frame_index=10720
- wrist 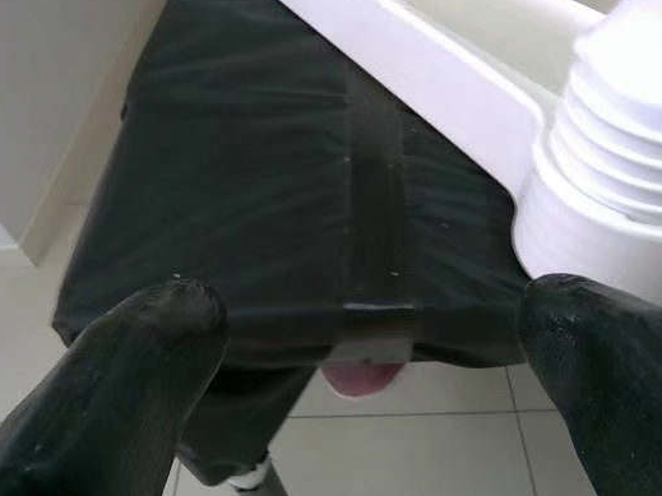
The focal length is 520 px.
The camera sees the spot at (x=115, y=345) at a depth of 0.069 m.
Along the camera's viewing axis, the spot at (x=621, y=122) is 0.149 m out.
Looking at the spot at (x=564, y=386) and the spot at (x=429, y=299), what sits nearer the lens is the spot at (x=564, y=386).
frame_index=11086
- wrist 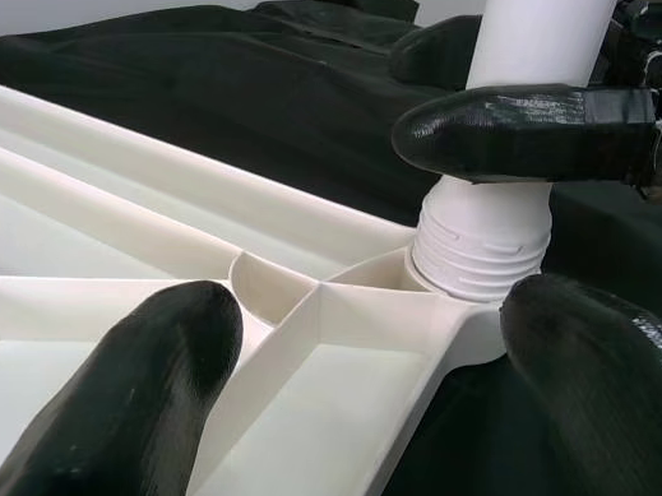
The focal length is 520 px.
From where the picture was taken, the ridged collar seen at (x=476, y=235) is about 0.185 m away.
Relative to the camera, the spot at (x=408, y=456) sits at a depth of 0.172 m.
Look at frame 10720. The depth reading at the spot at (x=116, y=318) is 0.076 m.
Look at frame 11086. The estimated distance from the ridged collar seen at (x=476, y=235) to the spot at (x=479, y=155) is 0.040 m.
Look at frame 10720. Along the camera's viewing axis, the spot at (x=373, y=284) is 0.211 m out.
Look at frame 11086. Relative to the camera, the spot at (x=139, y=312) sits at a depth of 0.079 m.
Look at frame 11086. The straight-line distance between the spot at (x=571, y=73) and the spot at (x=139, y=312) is 0.145 m.
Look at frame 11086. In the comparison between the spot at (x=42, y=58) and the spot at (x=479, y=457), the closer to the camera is the spot at (x=479, y=457).
